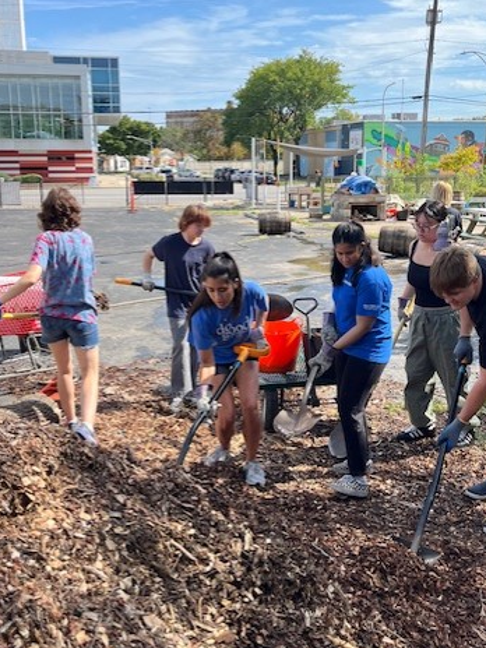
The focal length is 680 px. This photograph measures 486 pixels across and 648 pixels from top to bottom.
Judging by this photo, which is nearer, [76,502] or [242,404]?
[76,502]

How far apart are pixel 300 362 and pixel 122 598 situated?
9.04 ft

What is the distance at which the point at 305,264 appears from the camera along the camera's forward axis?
12.2 metres

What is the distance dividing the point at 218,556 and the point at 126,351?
4239 mm

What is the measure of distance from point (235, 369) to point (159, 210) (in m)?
23.9

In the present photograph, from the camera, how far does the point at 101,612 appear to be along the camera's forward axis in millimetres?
2309

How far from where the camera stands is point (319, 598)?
8.68 ft

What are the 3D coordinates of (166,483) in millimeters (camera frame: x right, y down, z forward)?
(-344, 724, 3153)

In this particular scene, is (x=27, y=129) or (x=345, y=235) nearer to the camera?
(x=345, y=235)

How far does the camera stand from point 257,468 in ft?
12.6

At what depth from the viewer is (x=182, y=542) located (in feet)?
9.08

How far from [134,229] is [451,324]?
52.6 ft

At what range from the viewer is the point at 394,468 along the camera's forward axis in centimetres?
416

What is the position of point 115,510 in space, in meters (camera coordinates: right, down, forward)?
(-0.52, 0.76, 2.86)

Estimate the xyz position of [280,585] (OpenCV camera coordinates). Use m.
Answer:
(0.14, 1.00, 2.66)

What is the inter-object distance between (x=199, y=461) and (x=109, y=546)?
1.49 meters

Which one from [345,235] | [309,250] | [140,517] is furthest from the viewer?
[309,250]

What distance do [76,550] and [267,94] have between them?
69.1 meters

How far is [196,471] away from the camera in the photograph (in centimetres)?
380

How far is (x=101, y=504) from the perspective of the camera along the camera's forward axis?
9.44 feet

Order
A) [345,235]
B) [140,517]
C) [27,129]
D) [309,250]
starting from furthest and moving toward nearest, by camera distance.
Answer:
[27,129] > [309,250] > [345,235] > [140,517]

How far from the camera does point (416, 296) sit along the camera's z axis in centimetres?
441

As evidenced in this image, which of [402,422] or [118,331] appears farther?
[118,331]
